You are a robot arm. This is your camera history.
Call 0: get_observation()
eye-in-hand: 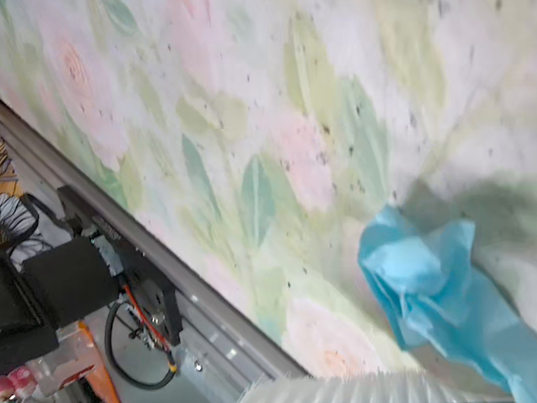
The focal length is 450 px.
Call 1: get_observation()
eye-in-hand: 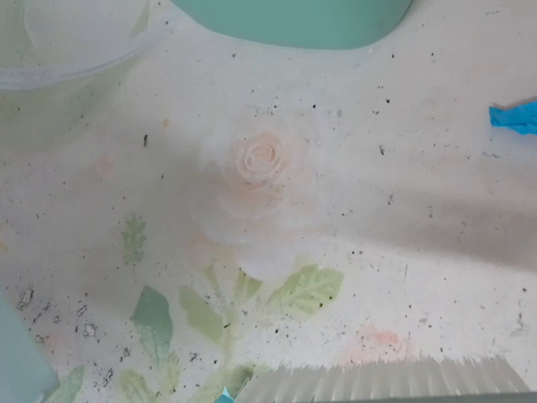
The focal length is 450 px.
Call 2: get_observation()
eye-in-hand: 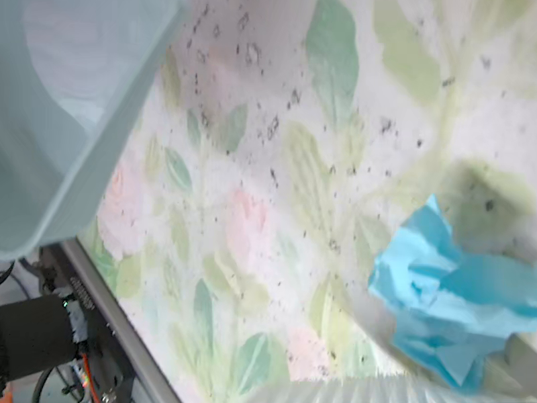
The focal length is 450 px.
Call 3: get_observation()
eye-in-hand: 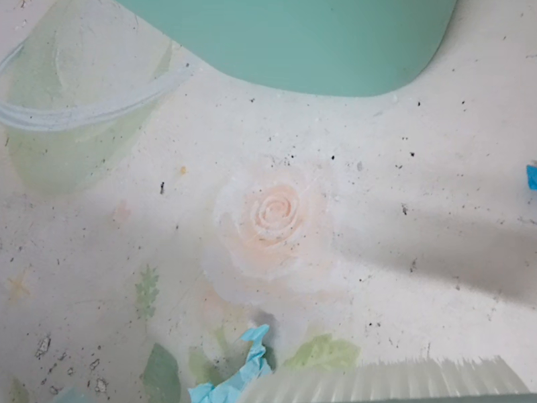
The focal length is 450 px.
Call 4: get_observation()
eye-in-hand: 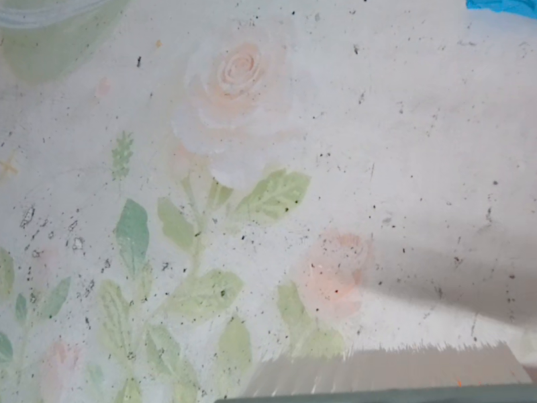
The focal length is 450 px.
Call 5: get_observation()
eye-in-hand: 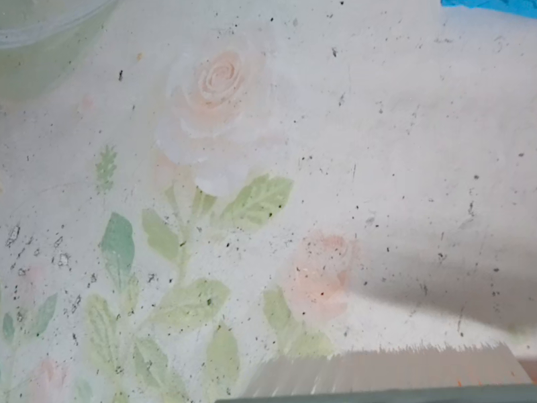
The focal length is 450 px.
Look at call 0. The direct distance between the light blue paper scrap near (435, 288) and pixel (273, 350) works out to 188 millimetres.
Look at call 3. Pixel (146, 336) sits 334 millimetres from the camera.
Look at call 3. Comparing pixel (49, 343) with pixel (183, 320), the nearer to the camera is pixel (183, 320).
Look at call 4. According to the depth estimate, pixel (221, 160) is 312 millimetres from the camera.
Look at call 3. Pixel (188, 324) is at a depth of 316 millimetres.
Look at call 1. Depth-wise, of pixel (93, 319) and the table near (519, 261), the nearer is the table near (519, 261).
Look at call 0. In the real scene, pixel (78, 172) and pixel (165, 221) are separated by 183 millimetres, point to point.
